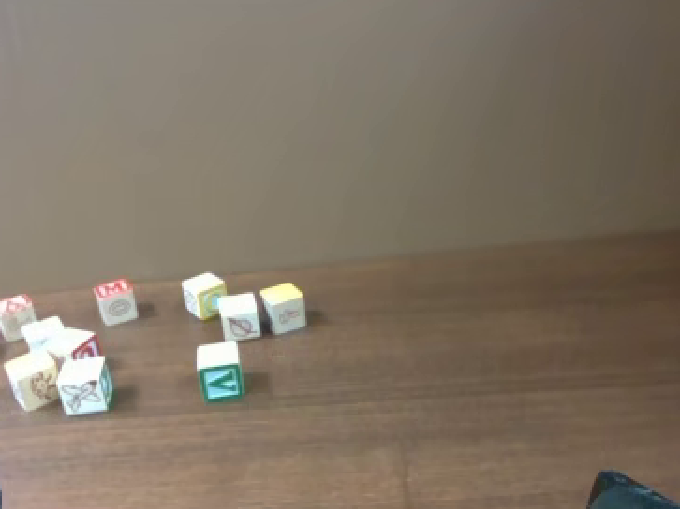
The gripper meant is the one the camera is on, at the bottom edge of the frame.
- How much approach distance remains between the fingertips and the pale cube near (83, 380)? Give it in cm. No need to be exact. Leave out the unit.
= 29
- is the gripper right of the green-edged cube near (220, 373)
True or false?
= True.
- How far across, left or right, is the pale cube near (83, 380) from the jaws? Give it in cm. No need to be exact. Leave out the unit. Count right as positive.
= -15
